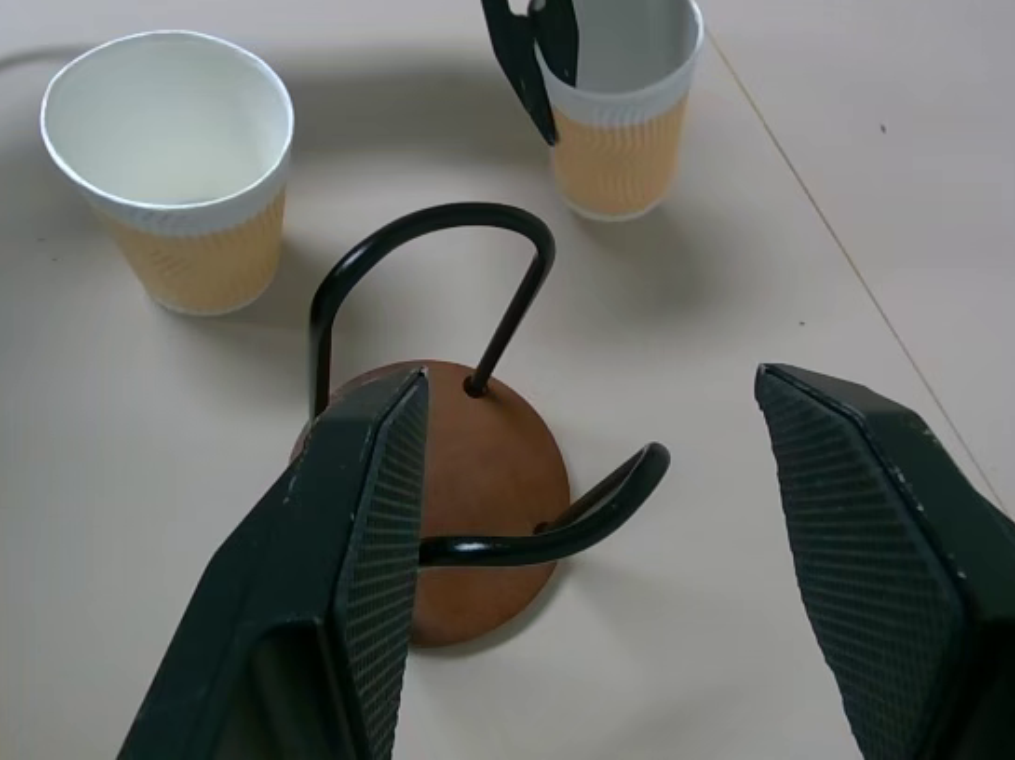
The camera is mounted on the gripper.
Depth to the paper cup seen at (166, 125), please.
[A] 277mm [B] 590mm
A
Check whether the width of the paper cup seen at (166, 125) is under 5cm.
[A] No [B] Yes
A
